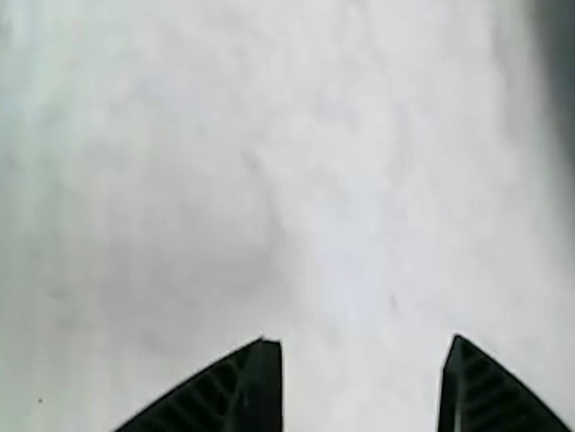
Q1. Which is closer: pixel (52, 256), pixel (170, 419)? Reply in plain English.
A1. Looks like pixel (170, 419).

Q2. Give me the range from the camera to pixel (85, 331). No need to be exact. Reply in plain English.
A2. 18 centimeters from the camera.

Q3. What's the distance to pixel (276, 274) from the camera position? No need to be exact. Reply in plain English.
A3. Its depth is about 18 centimeters.

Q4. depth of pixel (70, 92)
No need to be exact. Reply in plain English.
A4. That's 18 centimeters.

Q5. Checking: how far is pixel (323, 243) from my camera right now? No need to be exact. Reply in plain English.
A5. That's 17 centimeters.

